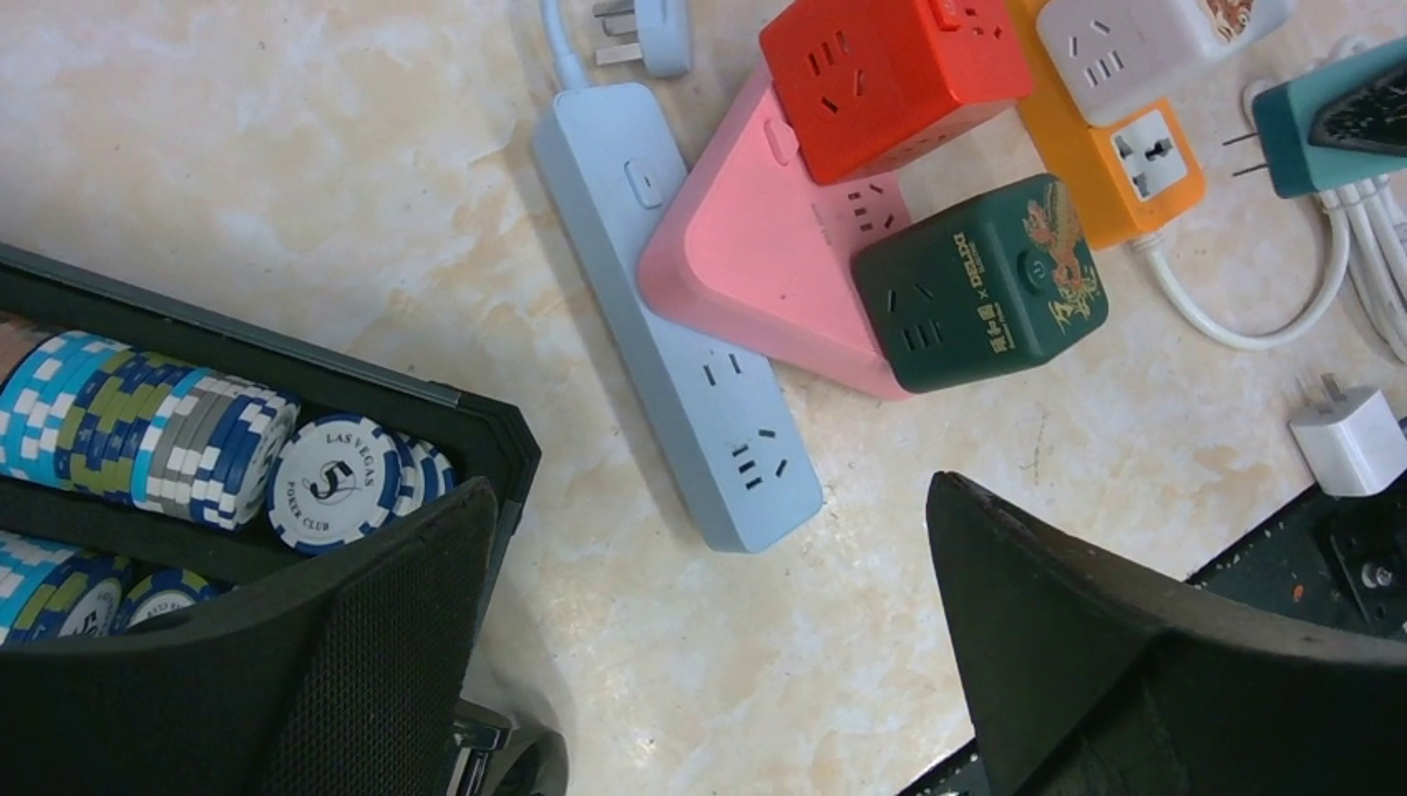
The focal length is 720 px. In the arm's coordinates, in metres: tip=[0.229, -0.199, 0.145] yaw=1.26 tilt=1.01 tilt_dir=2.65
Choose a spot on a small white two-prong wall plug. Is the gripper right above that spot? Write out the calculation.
Small white two-prong wall plug: at (661, 48)
Where the gripper would land: (619, 485)
Gap right in the image: about 0.007 m
Gap up in the image: about 0.161 m
Image right, in the arm's axes = (cos(yaw), sin(yaw)) = (cos(1.26), sin(1.26)) = (0.306, 0.952)
Image up, in the arm's axes = (-sin(yaw), cos(yaw)) = (-0.952, 0.306)
Move = gap right * image right + gap up * image up = 0.007 * (0.306, 0.952) + 0.161 * (-0.952, 0.306) = (-0.151, 0.056) m
New position = tip + move = (0.229, -0.199) + (-0.151, 0.056) = (0.078, -0.143) m
Distance to move = sqrt((-0.151)^2 + 0.056^2) = 0.161 m
Lined up (within 0.02 m)? 0.161 >= 0.02, so no
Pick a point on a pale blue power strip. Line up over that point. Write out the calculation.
Pale blue power strip: at (603, 141)
Where the gripper would land: (619, 485)
Gap right in the image: about -0.015 m
Gap up in the image: about 0.118 m
Image right, in the arm's axes = (cos(yaw), sin(yaw)) = (cos(1.26), sin(1.26)) = (0.306, 0.952)
Image up, in the arm's axes = (-sin(yaw), cos(yaw)) = (-0.952, 0.306)
Move = gap right * image right + gap up * image up = -0.015 * (0.306, 0.952) + 0.118 * (-0.952, 0.306) = (-0.117, 0.022) m
New position = tip + move = (0.229, -0.199) + (-0.117, 0.022) = (0.112, -0.177) m
Distance to move = sqrt((-0.117)^2 + 0.022^2) = 0.119 m
Lined up to begin with (within 0.02 m)? 0.119 >= 0.02, so no
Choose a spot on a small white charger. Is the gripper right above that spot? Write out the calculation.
Small white charger: at (1346, 430)
Where the gripper would land: (619, 485)
Gap right in the image: about 0.358 m
Gap up in the image: about 0.028 m
Image right, in the arm's axes = (cos(yaw), sin(yaw)) = (cos(1.26), sin(1.26)) = (0.306, 0.952)
Image up, in the arm's axes = (-sin(yaw), cos(yaw)) = (-0.952, 0.306)
Move = gap right * image right + gap up * image up = 0.358 * (0.306, 0.952) + 0.028 * (-0.952, 0.306) = (0.083, 0.349) m
New position = tip + move = (0.229, -0.199) + (0.083, 0.349) = (0.312, 0.150) m
Distance to move = sqrt(0.083^2 + 0.349^2) = 0.359 m
Lined up (within 0.02 m)? 0.359 >= 0.02, so no
